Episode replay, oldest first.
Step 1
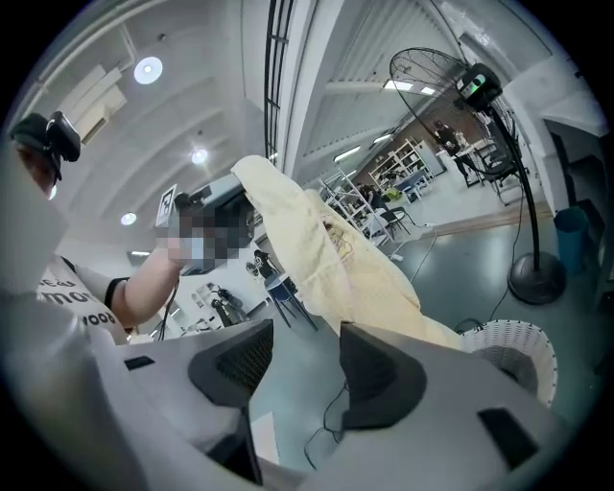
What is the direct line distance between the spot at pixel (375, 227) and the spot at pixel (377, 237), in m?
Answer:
0.25
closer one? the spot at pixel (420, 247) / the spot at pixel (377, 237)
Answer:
spot at pixel (420, 247)
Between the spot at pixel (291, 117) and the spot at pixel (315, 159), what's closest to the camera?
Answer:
spot at pixel (291, 117)
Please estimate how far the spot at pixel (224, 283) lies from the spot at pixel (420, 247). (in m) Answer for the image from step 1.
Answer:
5.08
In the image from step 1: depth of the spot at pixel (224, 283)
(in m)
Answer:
4.35
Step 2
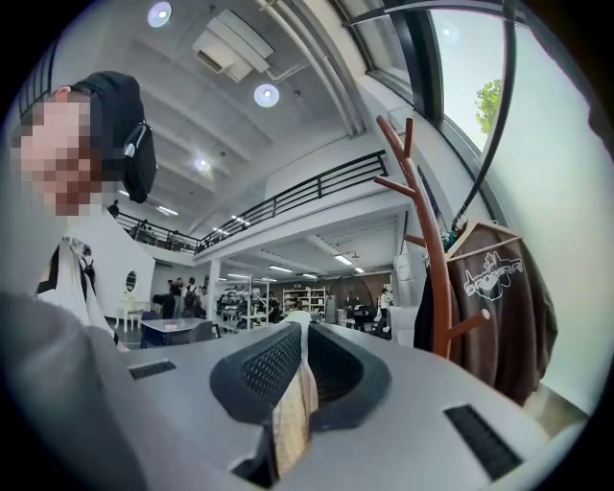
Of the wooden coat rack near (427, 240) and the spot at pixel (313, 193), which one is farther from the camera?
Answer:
spot at pixel (313, 193)
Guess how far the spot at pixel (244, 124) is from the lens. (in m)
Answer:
3.41
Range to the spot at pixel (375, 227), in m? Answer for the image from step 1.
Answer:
3.13
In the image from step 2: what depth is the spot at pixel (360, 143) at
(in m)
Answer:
2.65
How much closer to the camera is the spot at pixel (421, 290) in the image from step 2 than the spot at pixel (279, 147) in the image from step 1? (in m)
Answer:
1.10
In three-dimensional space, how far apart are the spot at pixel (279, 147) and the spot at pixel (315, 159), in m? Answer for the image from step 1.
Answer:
1.17
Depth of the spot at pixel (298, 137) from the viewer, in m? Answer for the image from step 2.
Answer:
3.64
